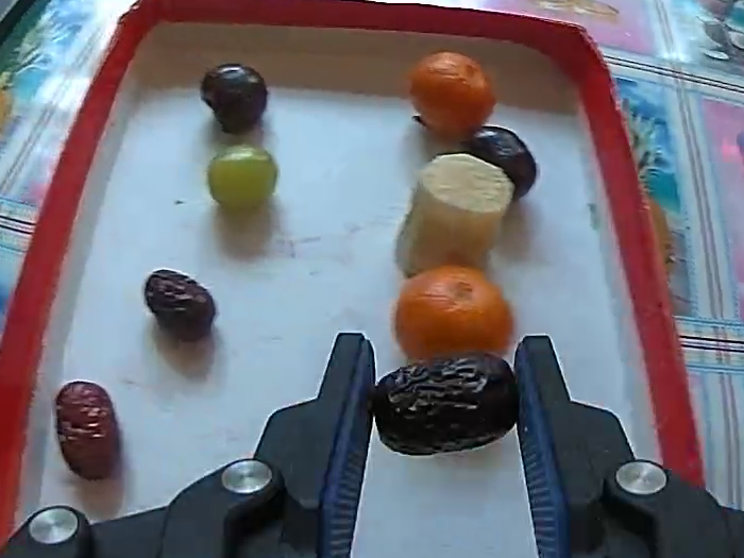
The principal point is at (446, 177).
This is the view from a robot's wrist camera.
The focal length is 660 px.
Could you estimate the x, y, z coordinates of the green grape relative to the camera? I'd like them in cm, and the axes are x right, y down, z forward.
(-6.8, -0.3, 21.5)
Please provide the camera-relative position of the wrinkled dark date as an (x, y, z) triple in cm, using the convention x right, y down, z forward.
(0.1, 3.8, 11.0)
